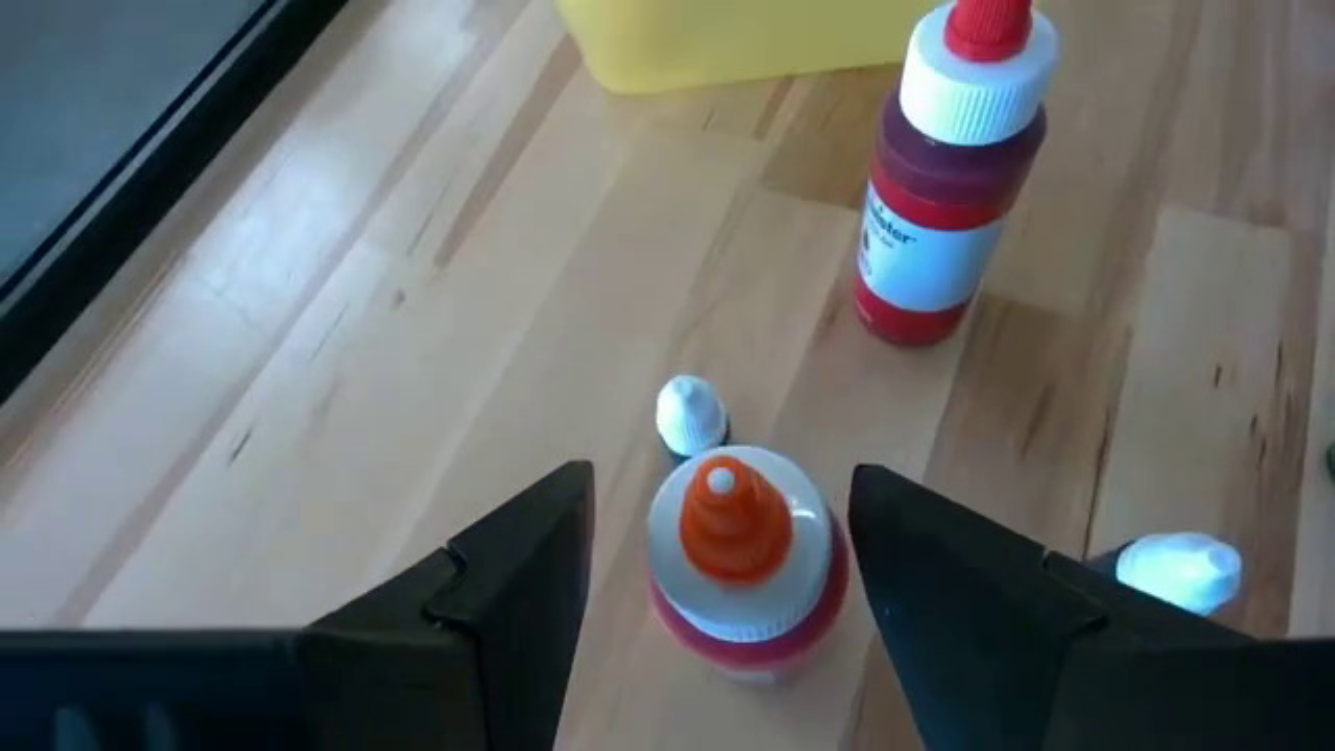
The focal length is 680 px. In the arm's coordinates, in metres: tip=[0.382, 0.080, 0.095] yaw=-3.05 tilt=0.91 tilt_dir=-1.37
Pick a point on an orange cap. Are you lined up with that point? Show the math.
Orange cap: at (726, 547)
Going straight down, the gripper lands at: (734, 500)
Offset right in the image ≈ -0.001 m
Offset up in the image ≈ -0.009 m
Image right, in the arm's axes = (cos(yaw), sin(yaw)) = (cos(-3.05), sin(-3.05)) = (-0.996, -0.091)
Image up, in the arm's axes = (-sin(yaw), cos(yaw)) = (0.091, -0.996)
Move = offset right × image right + offset up × image up = -0.001 × (-0.996, -0.091) + (-0.009) × (0.091, -0.996) = (0.000, 0.009) m
Goal = tip + move = (0.382, 0.080) + (0.000, 0.009) = (0.382, 0.089) m
Distance to move = √(0.000² + 0.009²) = 0.009 m
Lined up (within 0.02 m)? 0.009 < 0.02, so yes
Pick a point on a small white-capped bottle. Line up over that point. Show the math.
Small white-capped bottle: at (689, 409)
Going straight down, the gripper lands at: (734, 500)
Offset right in the image ≈ -0.012 m
Offset up in the image ≈ 0.042 m
Image right, in the arm's axes = (cos(yaw), sin(yaw)) = (cos(-3.05), sin(-3.05)) = (-0.996, -0.091)
Image up, in the arm's axes = (-sin(yaw), cos(yaw)) = (0.091, -0.996)
Move = offset right × image right + offset up × image up = -0.012 × (-0.996, -0.091) + 0.042 × (0.091, -0.996) = (0.016, -0.041) m
Goal = tip + move = (0.382, 0.080) + (0.016, -0.041) = (0.398, 0.039) m
Distance to move = √(0.016² + (-0.041)²) = 0.044 m
Already lined up (within 0.02 m)? 0.044 ≥ 0.02, so no
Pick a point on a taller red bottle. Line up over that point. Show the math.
Taller red bottle: at (941, 182)
Going straight down, the gripper lands at: (734, 500)
Offset right in the image ≈ 0.049 m
Offset up in the image ≈ 0.072 m
Image right, in the arm's axes = (cos(yaw), sin(yaw)) = (cos(-3.05), sin(-3.05)) = (-0.996, -0.091)
Image up, in the arm's axes = (-sin(yaw), cos(yaw)) = (0.091, -0.996)
Move = offset right × image right + offset up × image up = 0.049 × (-0.996, -0.091) + 0.072 × (0.091, -0.996) = (-0.042, -0.076) m
Goal = tip + move = (0.382, 0.080) + (-0.042, -0.076) = (0.340, 0.004) m
Distance to move = √((-0.042)² + (-0.076)²) = 0.087 m
Already lined up (within 0.02 m)? 0.087 ≥ 0.02, so no
